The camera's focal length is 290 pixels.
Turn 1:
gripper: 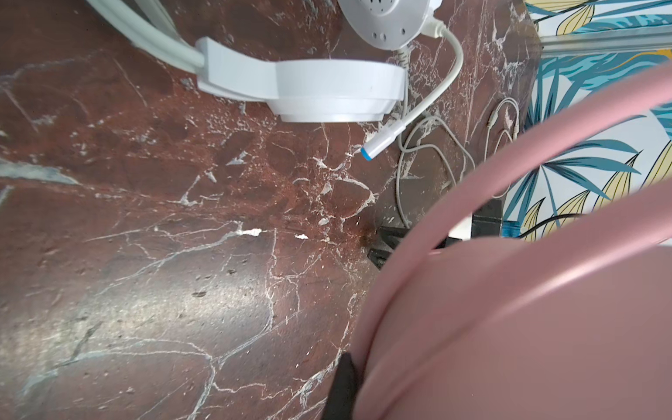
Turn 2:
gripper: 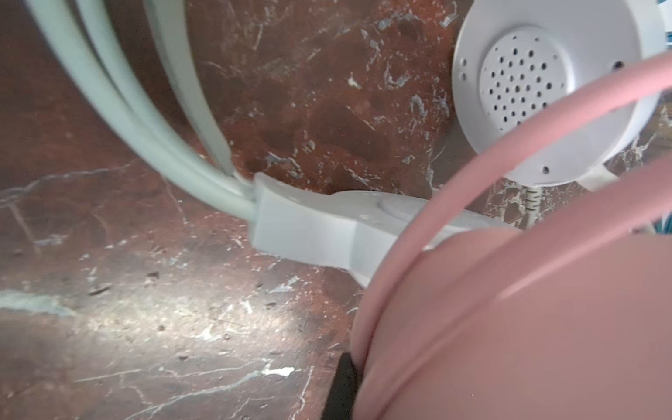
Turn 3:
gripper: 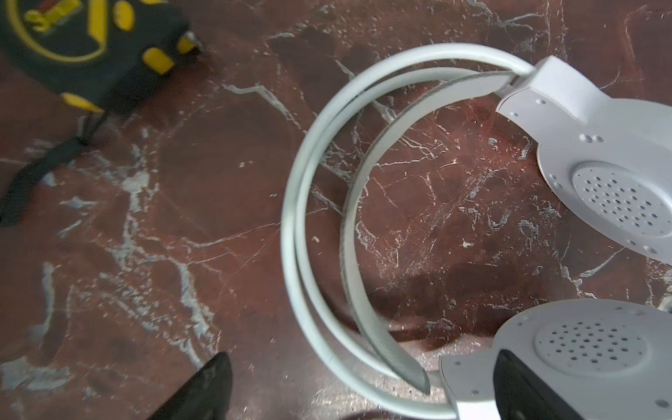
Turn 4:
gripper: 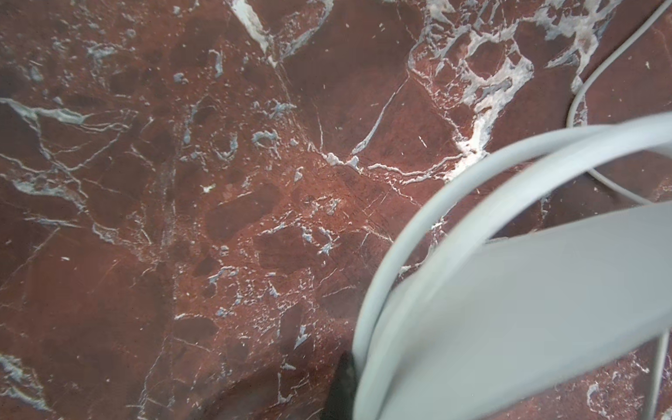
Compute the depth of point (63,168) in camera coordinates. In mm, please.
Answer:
203
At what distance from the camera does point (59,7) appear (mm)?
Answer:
192
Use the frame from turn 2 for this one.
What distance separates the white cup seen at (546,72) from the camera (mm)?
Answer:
123
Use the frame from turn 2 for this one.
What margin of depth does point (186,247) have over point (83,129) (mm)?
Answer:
29
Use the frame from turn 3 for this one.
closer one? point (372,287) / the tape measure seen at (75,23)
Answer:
tape measure seen at (75,23)
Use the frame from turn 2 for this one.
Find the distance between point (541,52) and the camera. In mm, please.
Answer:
122
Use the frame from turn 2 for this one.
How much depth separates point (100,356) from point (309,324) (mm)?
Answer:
49
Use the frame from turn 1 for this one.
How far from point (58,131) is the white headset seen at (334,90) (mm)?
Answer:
140
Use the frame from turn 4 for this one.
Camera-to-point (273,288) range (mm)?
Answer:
205
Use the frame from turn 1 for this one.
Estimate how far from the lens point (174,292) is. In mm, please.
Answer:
219
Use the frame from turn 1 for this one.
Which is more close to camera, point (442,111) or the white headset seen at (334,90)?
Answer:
white headset seen at (334,90)
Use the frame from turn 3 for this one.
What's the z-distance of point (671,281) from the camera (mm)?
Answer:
213
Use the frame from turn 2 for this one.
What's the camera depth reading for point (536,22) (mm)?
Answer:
121
